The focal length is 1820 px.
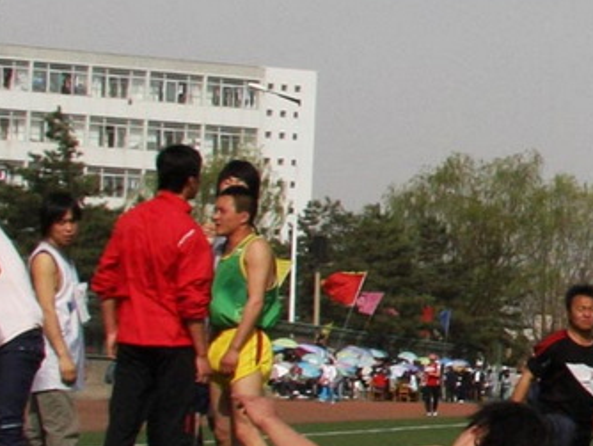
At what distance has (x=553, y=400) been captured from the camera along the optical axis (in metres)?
13.0

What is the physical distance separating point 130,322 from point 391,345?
68.8m

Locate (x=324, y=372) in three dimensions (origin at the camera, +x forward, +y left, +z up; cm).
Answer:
(5446, -82, -447)

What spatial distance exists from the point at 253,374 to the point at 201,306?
2.28ft

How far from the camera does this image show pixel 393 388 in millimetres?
57276

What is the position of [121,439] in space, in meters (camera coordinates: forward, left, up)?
(9.36, 0.90, -1.12)

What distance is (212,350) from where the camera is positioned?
10.3 meters

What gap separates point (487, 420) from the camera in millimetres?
5456

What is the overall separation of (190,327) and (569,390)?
14.2ft

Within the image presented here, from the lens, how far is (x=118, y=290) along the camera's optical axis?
31.3 ft

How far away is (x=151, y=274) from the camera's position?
30.8 ft

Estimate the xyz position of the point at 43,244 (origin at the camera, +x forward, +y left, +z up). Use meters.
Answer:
(10.80, 1.51, -0.13)

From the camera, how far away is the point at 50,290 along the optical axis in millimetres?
10388

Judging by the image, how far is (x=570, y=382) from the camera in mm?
12943

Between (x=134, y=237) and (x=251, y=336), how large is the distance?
0.95 m

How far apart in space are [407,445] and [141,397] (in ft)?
40.7

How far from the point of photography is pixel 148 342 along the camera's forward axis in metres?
9.38
